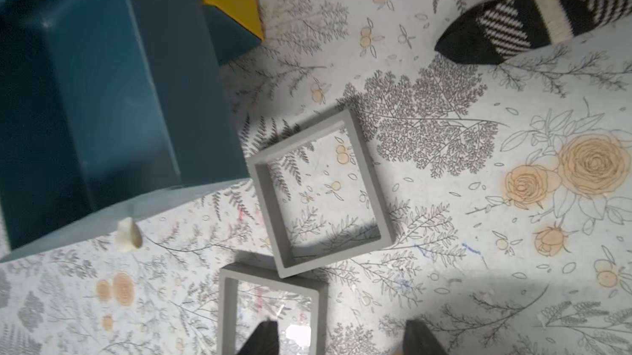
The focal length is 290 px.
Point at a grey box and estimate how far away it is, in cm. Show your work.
Location: (292, 264)
Edge pixels: (299, 132), (339, 260)
Size in pixels = sqrt((339 - 299)**2 + (260 - 132)**2) = 134 px
Real size ~ 10.8 cm
Distance from the camera = focal length * real size / size in pixels = 290 * 10.8 / 134 = 23.4 cm
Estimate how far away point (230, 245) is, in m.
0.30
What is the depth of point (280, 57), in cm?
27.6
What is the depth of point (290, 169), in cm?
27.4
